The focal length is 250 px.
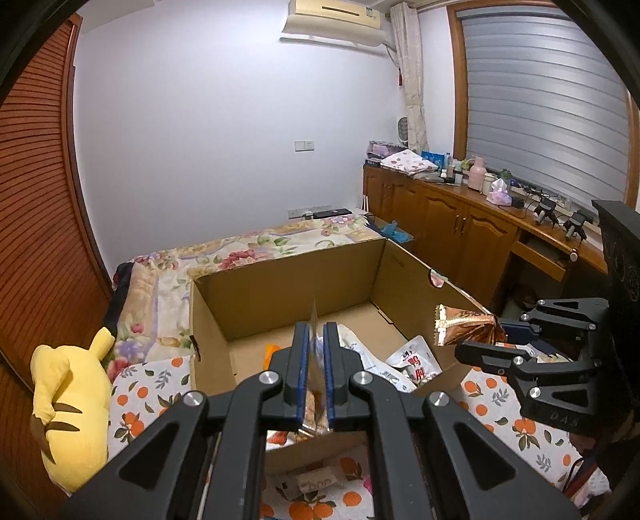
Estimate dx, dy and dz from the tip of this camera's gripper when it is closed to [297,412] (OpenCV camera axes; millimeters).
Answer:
(-6, 12, -62)

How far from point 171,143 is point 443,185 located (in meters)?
2.00

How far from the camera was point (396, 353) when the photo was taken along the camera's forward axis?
314mm

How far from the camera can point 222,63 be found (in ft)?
4.16

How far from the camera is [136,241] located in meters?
1.65

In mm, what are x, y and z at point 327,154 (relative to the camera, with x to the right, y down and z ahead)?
(81, -966, 1986)

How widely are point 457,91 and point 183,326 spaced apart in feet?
7.41

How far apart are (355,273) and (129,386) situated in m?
0.41

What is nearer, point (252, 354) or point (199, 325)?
point (199, 325)

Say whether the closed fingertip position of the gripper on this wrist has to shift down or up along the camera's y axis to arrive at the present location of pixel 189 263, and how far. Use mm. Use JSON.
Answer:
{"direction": "up", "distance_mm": 46}

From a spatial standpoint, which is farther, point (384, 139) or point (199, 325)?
point (384, 139)

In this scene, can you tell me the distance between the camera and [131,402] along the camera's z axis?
0.772 feet

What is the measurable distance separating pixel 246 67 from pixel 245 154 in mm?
740

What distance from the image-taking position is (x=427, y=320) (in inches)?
12.64

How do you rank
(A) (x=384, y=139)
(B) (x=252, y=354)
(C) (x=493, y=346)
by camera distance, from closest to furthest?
(C) (x=493, y=346)
(B) (x=252, y=354)
(A) (x=384, y=139)

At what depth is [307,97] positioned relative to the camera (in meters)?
1.66

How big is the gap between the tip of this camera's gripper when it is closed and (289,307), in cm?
24.9

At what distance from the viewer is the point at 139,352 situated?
0.54m

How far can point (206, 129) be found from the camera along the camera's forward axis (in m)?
1.50

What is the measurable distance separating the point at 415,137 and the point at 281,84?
1167mm

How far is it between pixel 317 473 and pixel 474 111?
7.079 feet

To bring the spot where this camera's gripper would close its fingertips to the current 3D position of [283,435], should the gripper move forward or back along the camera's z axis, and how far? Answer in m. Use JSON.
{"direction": "forward", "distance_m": 0.082}

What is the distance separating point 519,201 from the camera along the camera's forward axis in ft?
3.66

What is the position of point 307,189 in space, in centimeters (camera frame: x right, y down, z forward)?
(-9.7, -66.2, 208.8)

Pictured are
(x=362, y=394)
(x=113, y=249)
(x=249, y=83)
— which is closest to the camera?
(x=362, y=394)

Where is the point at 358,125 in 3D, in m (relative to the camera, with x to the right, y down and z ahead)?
(0.362, -1.264, 1.939)

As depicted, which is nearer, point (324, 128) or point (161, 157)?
point (161, 157)
